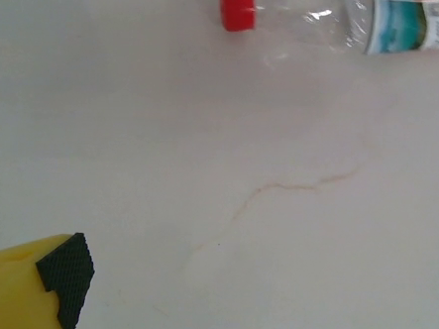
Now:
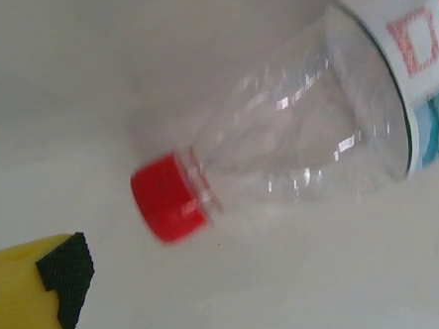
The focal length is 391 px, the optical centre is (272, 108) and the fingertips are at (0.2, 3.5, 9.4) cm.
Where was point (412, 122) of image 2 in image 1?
[377, 6]
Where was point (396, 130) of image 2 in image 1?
[365, 7]
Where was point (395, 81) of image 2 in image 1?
out of view
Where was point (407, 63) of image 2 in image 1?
out of view
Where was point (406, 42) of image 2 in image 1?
out of view
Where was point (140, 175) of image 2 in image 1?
out of view
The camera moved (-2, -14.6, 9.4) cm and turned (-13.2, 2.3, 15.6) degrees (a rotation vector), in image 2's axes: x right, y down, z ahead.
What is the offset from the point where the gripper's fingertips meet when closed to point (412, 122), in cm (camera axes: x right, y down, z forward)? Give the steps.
In image 1: (377, 6)
Lens distortion: small
With the camera's turn undone = (377, 6) rotated by (13.2, -2.3, -15.6) degrees = (323, -122)
Parallax in y = -122 - 122 = -244 px
Pixels from centre = -122 - 108 = -230 px
Depth = (focal length * move down - pixels from centre * move ahead) / parallax = (391 * (-14.6) - (-230) * 9.4) / (-244) = (-5708.6 - (-2162)) / (-244) = -3546.6 / (-244) = 14.5 cm
Right of the camera = (x - centre x) * depth / focal length = (412 - 272) * 14.5 / 391 = 5.2 cm
Down from the camera = (y - centre y) * depth / focal length = (122 - 108) * 14.5 / 391 = 0.5 cm
From the fingertips = (right, down, depth) - fingertips = (5.2, 0.5, 14.5) - (0.2, 3.5, 9.4) = (5.0, -3.0, 5.1) cm
Would closing now pinch that exact spot? no
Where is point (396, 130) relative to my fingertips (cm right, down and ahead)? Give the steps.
In image 1: (365, 7)
Lens distortion: small
With the camera's turn undone = (365, 7) rotated by (13.2, -2.3, -15.6) degrees = (311, -117)
Parallax in y = -117 - 130 = -247 px
Pixels from centre = -117 - 108 = -225 px
Depth = (focal length * move down - pixels from centre * move ahead) / parallax = (391 * (-14.6) - (-225) * 9.4) / (-247) = (-5708.6 - (-2115)) / (-247) = -3593.6 / (-247) = 14.5 cm
Right of the camera = (x - centre x) * depth / focal length = (396 - 272) * 14.5 / 391 = 4.6 cm
Down from the camera = (y - centre y) * depth / focal length = (130 - 108) * 14.5 / 391 = 0.8 cm
From the fingertips = (right, down, depth) - fingertips = (4.6, 0.8, 14.5) - (0.2, 3.5, 9.4) = (4.4, -2.7, 5.1) cm
Would closing now pinch that exact spot? no
